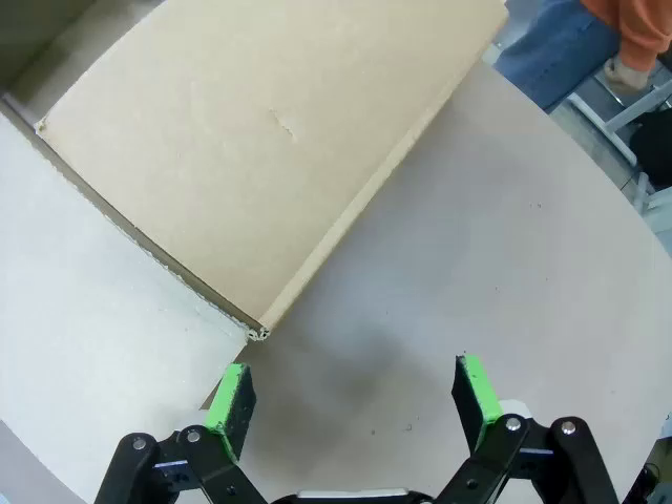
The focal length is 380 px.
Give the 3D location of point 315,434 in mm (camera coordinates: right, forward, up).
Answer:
(-15, 240, -117)

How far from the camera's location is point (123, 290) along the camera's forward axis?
14.6 centimetres

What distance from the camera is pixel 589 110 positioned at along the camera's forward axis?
1343 millimetres

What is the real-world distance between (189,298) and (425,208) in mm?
185

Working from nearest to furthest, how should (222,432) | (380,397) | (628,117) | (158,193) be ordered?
(222,432), (158,193), (380,397), (628,117)

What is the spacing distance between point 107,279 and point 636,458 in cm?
48.0

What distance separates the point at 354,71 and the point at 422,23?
54 mm

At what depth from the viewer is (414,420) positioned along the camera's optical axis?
0.250 meters

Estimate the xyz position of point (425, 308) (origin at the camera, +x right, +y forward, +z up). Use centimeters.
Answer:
(6.2, 26.2, -3.3)

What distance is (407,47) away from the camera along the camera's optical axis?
161 millimetres

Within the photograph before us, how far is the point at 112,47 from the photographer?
11.4 centimetres

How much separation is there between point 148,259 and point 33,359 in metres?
0.084

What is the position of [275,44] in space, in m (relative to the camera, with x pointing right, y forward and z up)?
(-0.026, 0.138, 0.090)

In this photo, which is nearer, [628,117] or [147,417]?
[147,417]

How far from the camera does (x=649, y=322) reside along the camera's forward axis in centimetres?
29.3

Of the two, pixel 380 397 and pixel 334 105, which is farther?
pixel 380 397

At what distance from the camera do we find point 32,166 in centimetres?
14.5

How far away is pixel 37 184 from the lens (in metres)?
0.145

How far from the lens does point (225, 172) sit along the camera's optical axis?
13.5 centimetres

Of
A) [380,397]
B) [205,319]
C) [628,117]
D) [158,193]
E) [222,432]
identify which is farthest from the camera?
[628,117]

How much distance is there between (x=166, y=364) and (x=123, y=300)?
33 mm

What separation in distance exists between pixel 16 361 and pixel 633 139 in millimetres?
2124

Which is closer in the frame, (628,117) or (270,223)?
(270,223)
